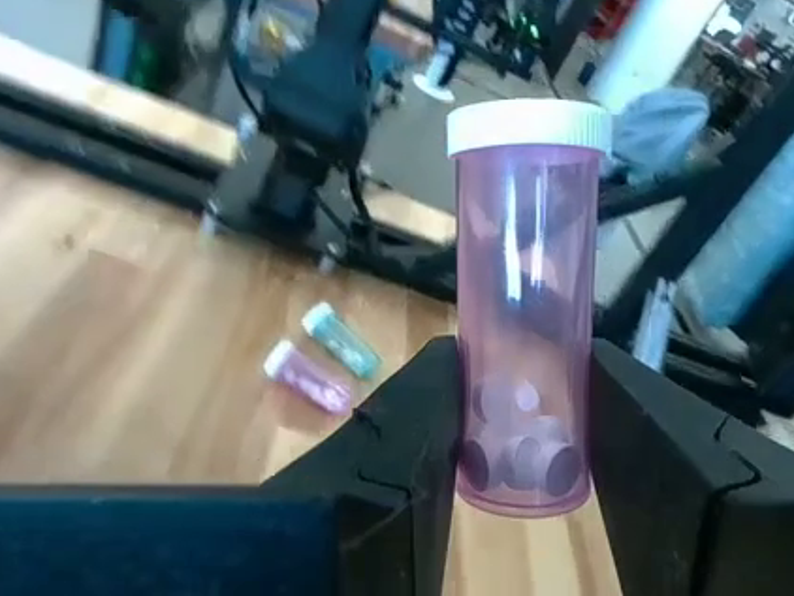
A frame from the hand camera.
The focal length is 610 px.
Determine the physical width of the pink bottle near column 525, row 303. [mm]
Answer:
22 mm
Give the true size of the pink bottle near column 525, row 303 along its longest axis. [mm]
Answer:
64 mm
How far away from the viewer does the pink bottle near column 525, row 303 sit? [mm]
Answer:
95 mm
